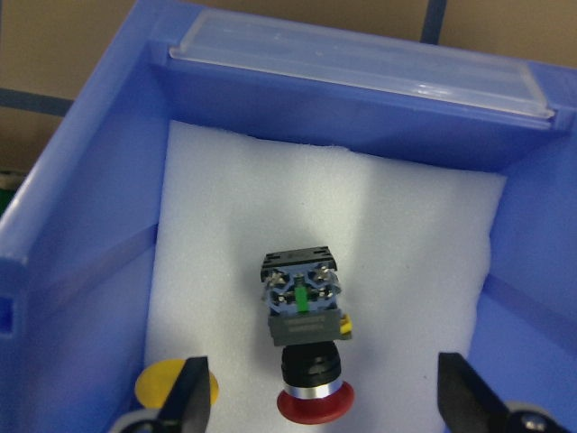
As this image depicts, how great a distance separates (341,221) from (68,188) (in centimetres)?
12.7

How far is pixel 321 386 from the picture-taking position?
7.42 inches

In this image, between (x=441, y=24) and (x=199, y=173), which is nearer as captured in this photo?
(x=199, y=173)

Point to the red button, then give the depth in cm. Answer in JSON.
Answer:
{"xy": [306, 346], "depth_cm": 19.1}

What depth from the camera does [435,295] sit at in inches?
8.60

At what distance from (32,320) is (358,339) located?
157mm

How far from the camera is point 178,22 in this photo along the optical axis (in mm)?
172

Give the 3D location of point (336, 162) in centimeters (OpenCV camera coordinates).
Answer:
(2.3, -2.7, 20.6)

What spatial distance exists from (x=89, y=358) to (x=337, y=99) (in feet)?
0.453

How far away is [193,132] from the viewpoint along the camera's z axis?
0.664ft

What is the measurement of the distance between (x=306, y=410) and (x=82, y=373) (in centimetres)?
9.7

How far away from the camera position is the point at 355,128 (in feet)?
0.627

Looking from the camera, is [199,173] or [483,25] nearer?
[199,173]

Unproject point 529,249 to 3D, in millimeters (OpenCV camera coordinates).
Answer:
(108, 14, 187)

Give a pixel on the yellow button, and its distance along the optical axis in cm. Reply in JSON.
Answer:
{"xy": [160, 382], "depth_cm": 19.3}

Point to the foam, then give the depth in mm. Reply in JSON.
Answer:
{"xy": [379, 234], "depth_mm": 213}

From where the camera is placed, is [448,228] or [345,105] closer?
[345,105]

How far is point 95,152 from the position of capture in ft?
0.442

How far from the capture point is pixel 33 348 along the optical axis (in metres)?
0.115

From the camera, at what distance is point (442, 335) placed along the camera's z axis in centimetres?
22.2
